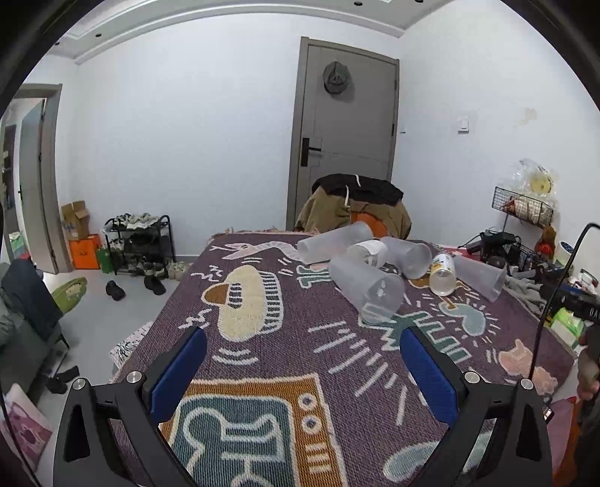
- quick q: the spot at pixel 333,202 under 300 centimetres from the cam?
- Yes
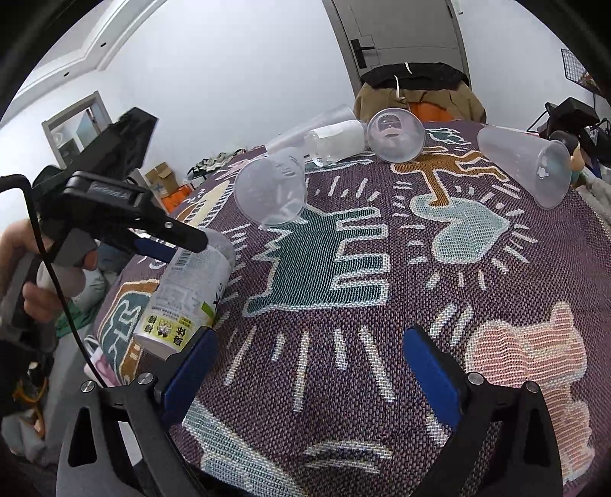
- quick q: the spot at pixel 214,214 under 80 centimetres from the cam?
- Yes
